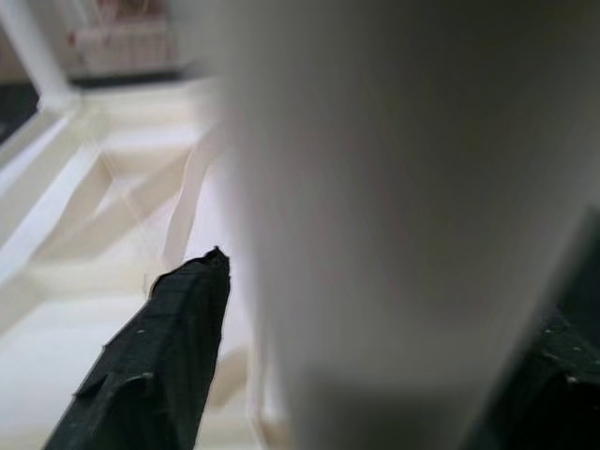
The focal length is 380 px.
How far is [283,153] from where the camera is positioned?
0.052m

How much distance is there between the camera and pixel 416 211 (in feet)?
0.162

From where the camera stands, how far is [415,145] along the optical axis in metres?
0.044

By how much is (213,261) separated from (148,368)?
36 millimetres

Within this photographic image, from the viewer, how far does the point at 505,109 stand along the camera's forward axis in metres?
0.041

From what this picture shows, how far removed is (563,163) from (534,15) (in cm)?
1.9

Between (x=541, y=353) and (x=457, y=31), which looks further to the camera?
(x=541, y=353)

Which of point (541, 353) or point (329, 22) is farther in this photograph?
point (541, 353)

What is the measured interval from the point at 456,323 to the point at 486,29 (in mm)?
42

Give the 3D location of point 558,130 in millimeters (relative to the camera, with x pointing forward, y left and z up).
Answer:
(45, -30, 11)

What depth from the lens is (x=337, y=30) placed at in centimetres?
4.1

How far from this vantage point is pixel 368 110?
0.143 feet

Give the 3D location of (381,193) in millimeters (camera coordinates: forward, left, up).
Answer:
(49, -10, 4)

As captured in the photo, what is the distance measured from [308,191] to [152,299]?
0.044 m

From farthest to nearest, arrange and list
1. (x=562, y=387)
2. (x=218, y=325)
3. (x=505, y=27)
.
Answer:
(x=218, y=325)
(x=562, y=387)
(x=505, y=27)

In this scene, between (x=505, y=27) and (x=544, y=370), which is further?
(x=544, y=370)

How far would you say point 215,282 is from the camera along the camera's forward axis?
0.086 metres

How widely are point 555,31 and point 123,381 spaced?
7.1 cm

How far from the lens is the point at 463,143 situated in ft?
0.141

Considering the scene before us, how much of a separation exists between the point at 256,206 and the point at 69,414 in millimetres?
51

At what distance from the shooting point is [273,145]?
2.03 inches

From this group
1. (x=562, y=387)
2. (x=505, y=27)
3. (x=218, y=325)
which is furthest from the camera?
(x=218, y=325)

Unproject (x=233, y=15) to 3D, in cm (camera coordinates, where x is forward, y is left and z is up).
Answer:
(4.3, 0.8, 2.4)
